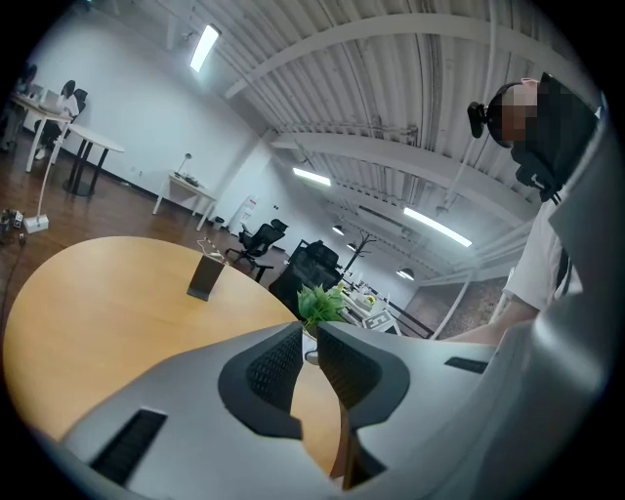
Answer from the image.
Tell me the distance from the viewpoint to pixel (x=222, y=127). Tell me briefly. Pixel (x=222, y=127) has a depth from the camera of 253.3 cm.
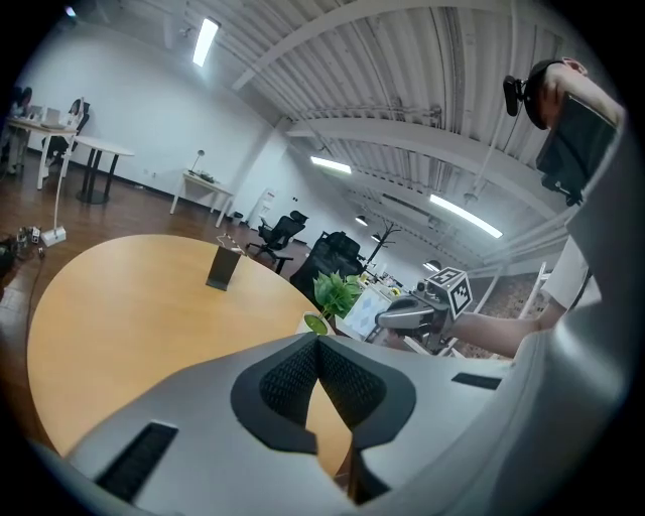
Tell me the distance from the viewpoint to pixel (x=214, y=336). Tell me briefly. Pixel (x=214, y=336) has a depth from the camera of 34.0 cm.
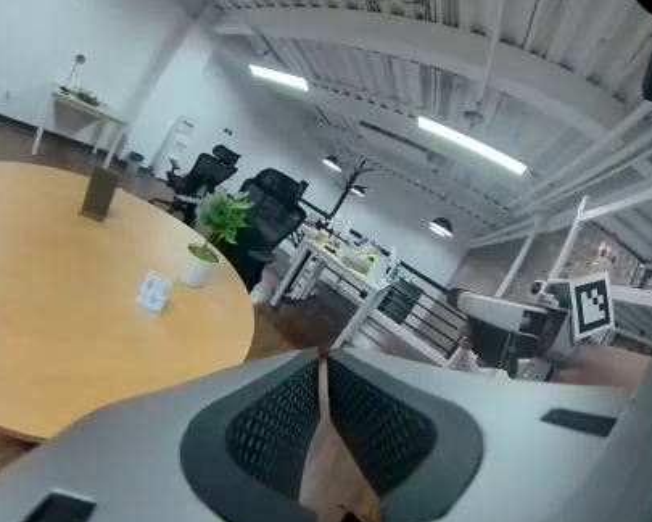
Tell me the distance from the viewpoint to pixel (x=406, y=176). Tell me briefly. Pixel (x=406, y=176) has a depth from the camera of 477.3 cm.
